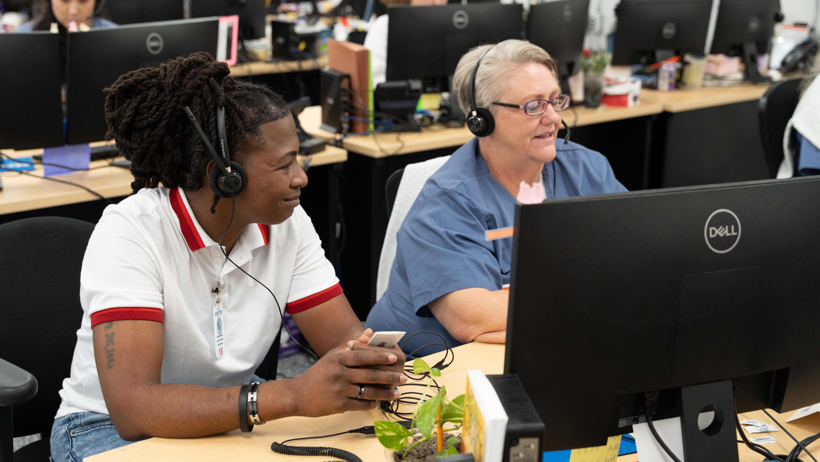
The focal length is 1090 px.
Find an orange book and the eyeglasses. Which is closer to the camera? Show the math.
Orange book: at (357, 75), depth ≈ 298.3 cm
Eyeglasses: at (541, 105), depth ≈ 208.4 cm
Compare the depths: 208.4 < 298.3
Answer: eyeglasses
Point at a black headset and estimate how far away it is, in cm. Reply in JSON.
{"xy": [226, 167], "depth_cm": 168.9}
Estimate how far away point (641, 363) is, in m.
1.415
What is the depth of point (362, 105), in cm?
303.7
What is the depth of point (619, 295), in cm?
139.2
